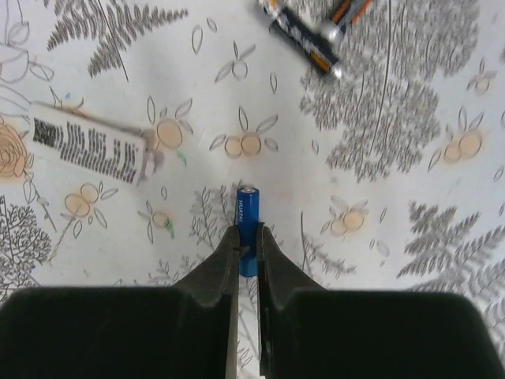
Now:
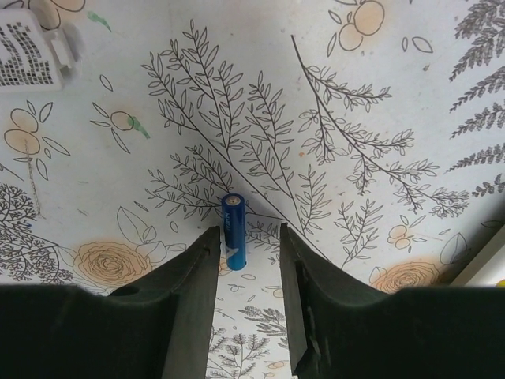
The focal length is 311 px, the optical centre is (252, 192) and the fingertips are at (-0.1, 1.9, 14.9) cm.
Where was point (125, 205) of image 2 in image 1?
[124, 279]
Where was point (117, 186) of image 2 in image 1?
[128, 263]
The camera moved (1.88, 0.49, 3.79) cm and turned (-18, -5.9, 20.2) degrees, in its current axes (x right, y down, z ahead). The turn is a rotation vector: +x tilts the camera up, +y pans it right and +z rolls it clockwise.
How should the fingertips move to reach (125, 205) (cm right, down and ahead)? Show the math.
Same point in image 1: (124, 279)
Lens distortion: small
Corrected for the turn = (124, 279) rotated by (18, 5.9, -20.2) degrees = (183, 210)
Shift in x = 183 - 125 = 58 px
Pixels from centre = 183 - 252 = -69 px
Depth = (focal length · move right - pixels from centre · move ahead) / shift = (311 · 1.88 - (-69) · 3.79) / 58 = (584.68 - (-261.51)) / 58 = 846.19 / 58 = 14.6 cm
Right of the camera = (x - centre x) · depth / focal length = (125 - 252) · 14.6 / 311 = -6.0 cm
Down from the camera = (y - centre y) · depth / focal length = (205 - 192) · 14.6 / 311 = 0.6 cm
From the fingertips = (right, down, depth) - fingertips = (-6.0, 0.6, 14.6) - (-0.1, 1.9, 14.9) = (-5.9, -1.3, -0.3) cm
If I closed now, would that point be between the fingertips? no
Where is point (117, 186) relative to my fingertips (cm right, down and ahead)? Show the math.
Same point in image 1: (128, 263)
Lens distortion: small
Corrected for the turn = (128, 263) rotated by (18, 5.9, -20.2) degrees = (180, 196)
Shift in x = 180 - 117 = 63 px
Pixels from centre = 180 - 252 = -72 px
Depth = (focal length · move right - pixels from centre · move ahead) / shift = (311 · 1.88 - (-72) · 3.79) / 63 = (584.68 - (-272.88)) / 63 = 857.56 / 63 = 13.6 cm
Right of the camera = (x - centre x) · depth / focal length = (117 - 252) · 13.6 / 311 = -5.9 cm
Down from the camera = (y - centre y) · depth / focal length = (186 - 192) · 13.6 / 311 = -0.3 cm
From the fingertips = (right, down, depth) - fingertips = (-5.9, -0.3, 13.6) - (-0.1, 1.9, 14.9) = (-5.8, -2.2, -1.3) cm
If I closed now, would that point be between the fingertips? no
